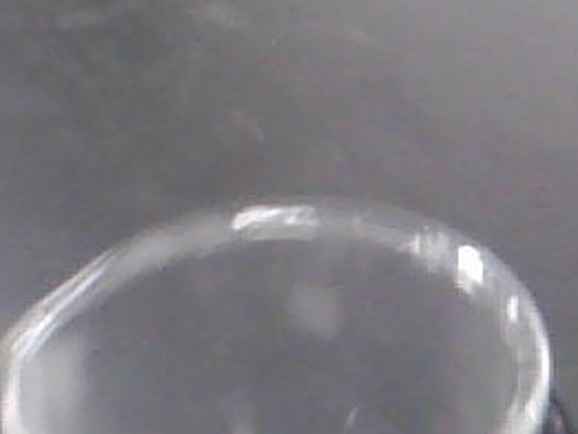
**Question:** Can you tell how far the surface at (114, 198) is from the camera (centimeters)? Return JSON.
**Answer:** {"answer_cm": 29.9}

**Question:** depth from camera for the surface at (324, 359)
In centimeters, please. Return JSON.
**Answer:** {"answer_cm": 16.9}

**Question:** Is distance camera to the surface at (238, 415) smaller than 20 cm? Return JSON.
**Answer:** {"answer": true}

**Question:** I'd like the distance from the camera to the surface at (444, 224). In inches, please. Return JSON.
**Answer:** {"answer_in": 11.0}

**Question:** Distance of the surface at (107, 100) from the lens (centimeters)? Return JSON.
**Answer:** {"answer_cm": 35.1}

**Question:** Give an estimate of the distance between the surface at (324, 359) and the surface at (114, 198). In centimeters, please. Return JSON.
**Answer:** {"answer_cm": 14.3}

